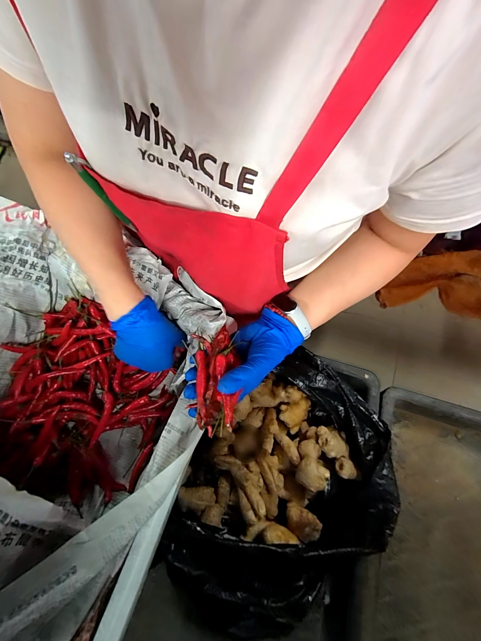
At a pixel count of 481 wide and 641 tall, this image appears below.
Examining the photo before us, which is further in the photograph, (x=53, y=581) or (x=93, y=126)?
(x=53, y=581)

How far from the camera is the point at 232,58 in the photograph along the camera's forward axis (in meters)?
0.138

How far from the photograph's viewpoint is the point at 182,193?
21.9cm

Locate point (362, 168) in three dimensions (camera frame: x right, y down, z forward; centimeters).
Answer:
(7.5, -9.4, 16.0)

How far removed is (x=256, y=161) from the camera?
17.1 centimetres

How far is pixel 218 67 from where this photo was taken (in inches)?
5.59

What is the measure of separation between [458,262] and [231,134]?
1.577m

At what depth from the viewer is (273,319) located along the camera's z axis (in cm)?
33.2

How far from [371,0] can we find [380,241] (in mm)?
231

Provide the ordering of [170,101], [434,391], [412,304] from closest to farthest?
[170,101] < [434,391] < [412,304]

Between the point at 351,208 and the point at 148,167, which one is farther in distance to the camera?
the point at 148,167

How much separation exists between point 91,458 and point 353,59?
1.656 ft

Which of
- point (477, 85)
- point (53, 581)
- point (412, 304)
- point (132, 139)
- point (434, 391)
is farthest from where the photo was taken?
point (412, 304)

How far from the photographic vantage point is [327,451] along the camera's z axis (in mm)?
471

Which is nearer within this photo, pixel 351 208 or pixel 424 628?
pixel 351 208

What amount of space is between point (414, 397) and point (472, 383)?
985 mm

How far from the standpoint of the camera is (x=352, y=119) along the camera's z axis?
13.9cm

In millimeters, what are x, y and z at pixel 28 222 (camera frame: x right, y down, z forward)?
(-322, -148, 394)

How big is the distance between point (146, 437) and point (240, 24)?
1.506 ft

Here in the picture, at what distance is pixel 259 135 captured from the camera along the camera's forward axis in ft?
0.524

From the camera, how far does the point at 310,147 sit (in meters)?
0.156

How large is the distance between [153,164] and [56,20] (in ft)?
0.284

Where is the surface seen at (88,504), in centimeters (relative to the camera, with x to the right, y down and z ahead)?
(-22.4, 27.1, 38.2)
